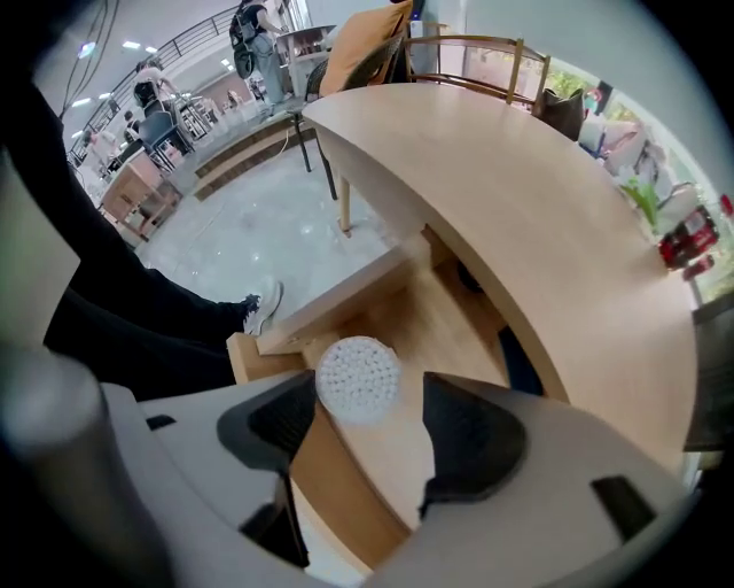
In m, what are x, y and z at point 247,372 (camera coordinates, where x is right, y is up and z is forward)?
(-0.097, -0.067, 0.115)

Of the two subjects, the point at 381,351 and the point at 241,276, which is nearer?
the point at 381,351

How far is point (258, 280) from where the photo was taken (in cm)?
73.2

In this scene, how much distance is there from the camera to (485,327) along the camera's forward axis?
0.162 meters

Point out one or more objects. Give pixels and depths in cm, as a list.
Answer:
- white dimpled ball (358,376): 8.8 cm

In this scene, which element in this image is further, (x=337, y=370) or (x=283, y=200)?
(x=283, y=200)

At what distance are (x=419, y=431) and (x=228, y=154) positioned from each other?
210.4cm

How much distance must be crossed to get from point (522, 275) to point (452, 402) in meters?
0.076

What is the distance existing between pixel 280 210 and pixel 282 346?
0.990 metres

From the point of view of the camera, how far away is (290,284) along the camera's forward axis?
72.3 centimetres

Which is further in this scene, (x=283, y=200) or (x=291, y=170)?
(x=291, y=170)

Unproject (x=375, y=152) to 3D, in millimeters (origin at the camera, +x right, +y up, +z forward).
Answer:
(7, 119, 127)

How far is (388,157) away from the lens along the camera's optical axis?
0.121 m

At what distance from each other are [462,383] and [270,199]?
1.244 m

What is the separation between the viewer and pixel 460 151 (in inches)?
4.37

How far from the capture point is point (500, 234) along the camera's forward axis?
8.5 cm

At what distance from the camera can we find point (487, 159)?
10.6 centimetres

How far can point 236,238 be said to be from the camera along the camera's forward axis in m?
0.855
